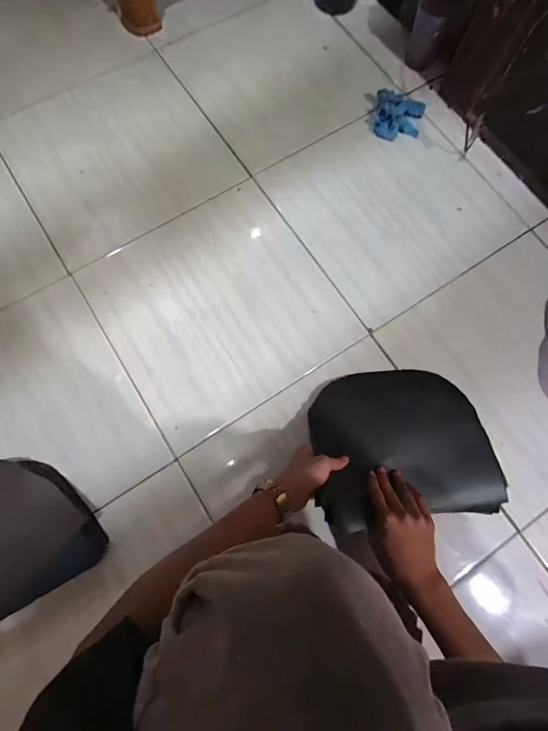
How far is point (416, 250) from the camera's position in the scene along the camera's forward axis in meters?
0.695

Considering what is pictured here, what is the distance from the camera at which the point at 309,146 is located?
761mm

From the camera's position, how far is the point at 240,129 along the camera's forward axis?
30.22 inches

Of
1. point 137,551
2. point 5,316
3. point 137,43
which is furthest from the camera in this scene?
point 137,43

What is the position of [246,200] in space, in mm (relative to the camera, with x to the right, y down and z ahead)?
(-55, -325, 707)

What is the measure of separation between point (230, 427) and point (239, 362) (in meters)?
0.113

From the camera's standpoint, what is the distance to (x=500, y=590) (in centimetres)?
55.9

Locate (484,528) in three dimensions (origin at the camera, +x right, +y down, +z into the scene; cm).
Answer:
(34.4, 26.6, 58.5)

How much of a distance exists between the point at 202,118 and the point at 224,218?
0.252m

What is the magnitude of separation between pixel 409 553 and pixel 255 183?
69.5cm

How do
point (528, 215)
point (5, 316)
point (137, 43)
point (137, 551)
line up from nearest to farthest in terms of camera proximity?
point (137, 551) < point (5, 316) < point (528, 215) < point (137, 43)

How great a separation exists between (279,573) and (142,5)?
1.108 meters

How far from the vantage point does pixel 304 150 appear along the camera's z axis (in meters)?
0.760

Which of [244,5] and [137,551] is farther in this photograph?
[244,5]

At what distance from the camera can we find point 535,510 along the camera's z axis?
0.587 m

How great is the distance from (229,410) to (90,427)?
0.233 metres

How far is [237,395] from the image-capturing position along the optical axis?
2.043 ft

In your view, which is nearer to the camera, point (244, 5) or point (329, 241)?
point (329, 241)

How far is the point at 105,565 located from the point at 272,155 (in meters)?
0.820

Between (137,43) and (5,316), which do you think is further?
(137,43)

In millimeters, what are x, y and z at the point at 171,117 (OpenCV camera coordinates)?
(-216, -521, 752)

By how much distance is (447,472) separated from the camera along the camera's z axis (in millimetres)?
579

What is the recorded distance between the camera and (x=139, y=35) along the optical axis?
2.649 feet
